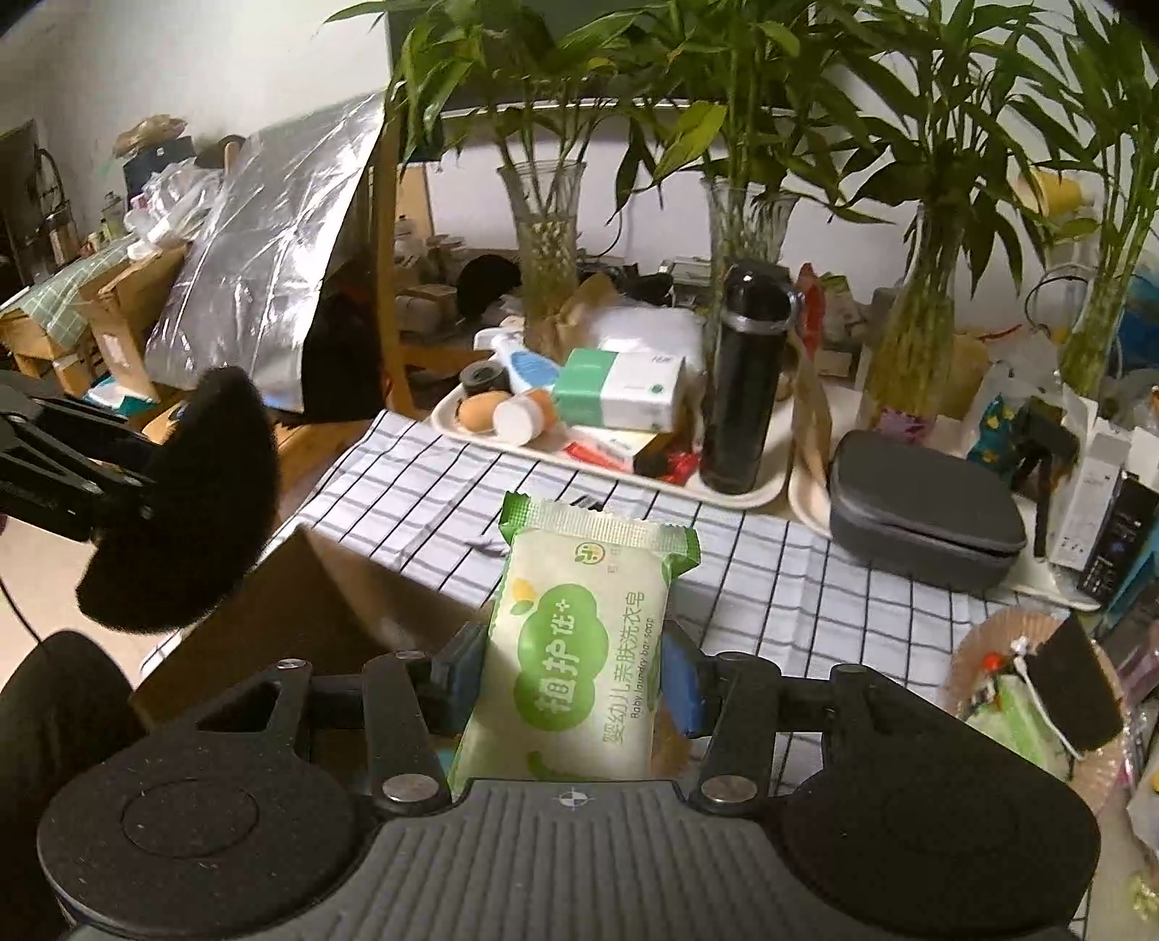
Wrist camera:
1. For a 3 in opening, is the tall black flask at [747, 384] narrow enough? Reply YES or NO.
YES
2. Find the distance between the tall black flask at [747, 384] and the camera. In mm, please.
475 mm
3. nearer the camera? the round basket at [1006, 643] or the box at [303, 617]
the box
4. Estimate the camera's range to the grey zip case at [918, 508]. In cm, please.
42.0 cm
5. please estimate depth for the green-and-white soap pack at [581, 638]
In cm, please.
12.7 cm
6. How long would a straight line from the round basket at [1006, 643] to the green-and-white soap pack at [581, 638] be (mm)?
477 mm
